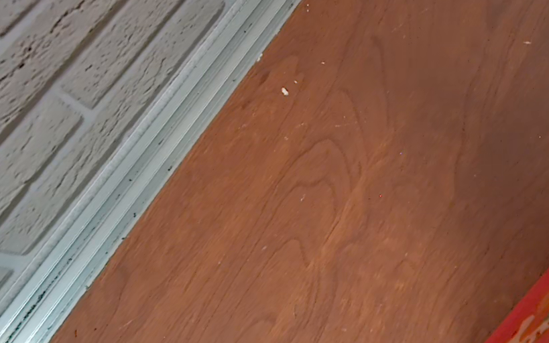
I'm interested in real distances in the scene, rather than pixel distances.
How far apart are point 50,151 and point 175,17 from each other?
13.3cm

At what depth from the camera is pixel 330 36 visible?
37.1cm

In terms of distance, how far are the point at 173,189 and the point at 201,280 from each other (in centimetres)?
6.7

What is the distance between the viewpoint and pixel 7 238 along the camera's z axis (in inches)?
14.85

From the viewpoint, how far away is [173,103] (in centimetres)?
41.8

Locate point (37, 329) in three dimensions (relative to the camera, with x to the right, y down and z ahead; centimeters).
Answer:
(-16.3, 10.4, 37.4)

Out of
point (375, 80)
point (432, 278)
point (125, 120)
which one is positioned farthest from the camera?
point (125, 120)

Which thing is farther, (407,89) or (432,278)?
(407,89)

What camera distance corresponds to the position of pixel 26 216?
380 millimetres

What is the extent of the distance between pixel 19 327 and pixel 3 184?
122 mm

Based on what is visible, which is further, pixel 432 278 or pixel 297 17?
pixel 297 17

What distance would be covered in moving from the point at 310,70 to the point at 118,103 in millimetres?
156

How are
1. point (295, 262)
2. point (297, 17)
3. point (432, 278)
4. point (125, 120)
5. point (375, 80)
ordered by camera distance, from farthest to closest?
point (125, 120)
point (297, 17)
point (375, 80)
point (295, 262)
point (432, 278)

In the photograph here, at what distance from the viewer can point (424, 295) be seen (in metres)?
0.30

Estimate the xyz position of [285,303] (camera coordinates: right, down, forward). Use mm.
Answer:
(11, 84, 322)

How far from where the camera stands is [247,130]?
0.36m

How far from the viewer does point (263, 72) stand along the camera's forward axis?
0.37 m

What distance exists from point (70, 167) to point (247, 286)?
0.17 meters

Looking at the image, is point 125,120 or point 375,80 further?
point 125,120

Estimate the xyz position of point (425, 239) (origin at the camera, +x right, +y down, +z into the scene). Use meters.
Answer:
(0.108, 0.046, 0.311)

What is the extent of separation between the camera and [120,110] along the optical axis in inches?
15.71

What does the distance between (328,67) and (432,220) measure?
0.14 metres

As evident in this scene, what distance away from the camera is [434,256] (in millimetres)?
306
